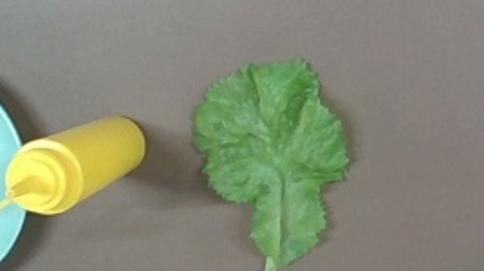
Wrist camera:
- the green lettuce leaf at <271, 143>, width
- 11.0 cm wide.
